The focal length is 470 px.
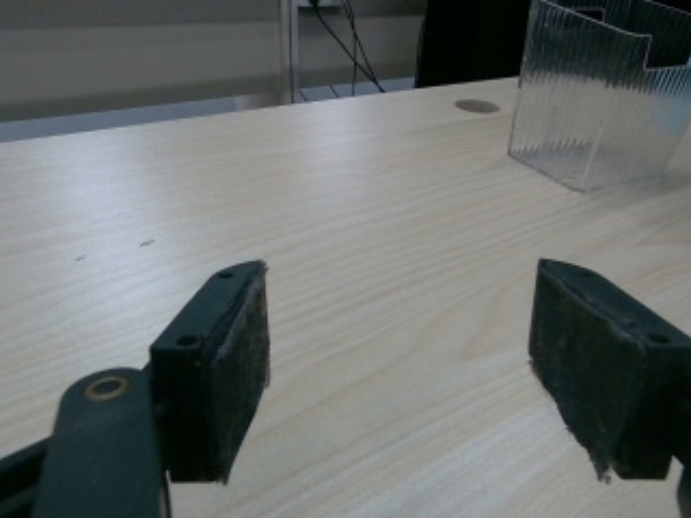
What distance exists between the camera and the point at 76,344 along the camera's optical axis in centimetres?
19.8

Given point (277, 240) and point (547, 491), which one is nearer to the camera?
point (547, 491)

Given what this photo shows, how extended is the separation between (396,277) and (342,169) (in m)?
0.135

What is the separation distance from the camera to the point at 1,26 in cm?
122.6

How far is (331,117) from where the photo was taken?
449 millimetres

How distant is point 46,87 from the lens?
52.95 inches

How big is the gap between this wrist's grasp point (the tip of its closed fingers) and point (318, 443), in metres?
0.080

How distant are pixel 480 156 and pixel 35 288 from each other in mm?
319

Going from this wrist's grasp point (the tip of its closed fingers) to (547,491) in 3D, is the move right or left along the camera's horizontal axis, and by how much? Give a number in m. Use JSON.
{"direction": "right", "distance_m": 0.052}

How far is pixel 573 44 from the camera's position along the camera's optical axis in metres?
0.302

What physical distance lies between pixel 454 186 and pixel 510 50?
119.0cm

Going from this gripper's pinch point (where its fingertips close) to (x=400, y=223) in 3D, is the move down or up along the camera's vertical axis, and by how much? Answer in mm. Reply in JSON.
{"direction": "up", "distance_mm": 30}

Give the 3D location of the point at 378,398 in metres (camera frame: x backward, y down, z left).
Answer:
(-0.180, 0.054, -0.013)

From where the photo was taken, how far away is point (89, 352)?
7.65 inches

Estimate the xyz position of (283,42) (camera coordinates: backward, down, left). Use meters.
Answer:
(-1.590, -0.734, 0.207)

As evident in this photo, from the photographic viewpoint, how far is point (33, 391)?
17.8cm

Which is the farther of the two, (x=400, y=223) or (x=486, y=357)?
(x=400, y=223)

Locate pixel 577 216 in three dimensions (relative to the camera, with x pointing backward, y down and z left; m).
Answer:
(-0.305, -0.028, -0.155)

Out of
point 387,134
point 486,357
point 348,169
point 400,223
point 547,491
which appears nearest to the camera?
point 547,491

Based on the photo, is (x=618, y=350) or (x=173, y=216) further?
(x=173, y=216)

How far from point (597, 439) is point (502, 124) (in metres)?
0.429

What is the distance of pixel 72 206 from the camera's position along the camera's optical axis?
29.1 cm

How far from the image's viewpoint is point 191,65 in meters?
1.499

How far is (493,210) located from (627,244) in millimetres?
83

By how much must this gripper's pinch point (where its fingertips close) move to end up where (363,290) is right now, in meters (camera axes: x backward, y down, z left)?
(-0.122, 0.008, 0.005)

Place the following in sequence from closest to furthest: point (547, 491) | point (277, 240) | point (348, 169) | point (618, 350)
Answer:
point (618, 350) → point (547, 491) → point (277, 240) → point (348, 169)

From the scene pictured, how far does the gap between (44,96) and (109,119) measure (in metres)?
0.219
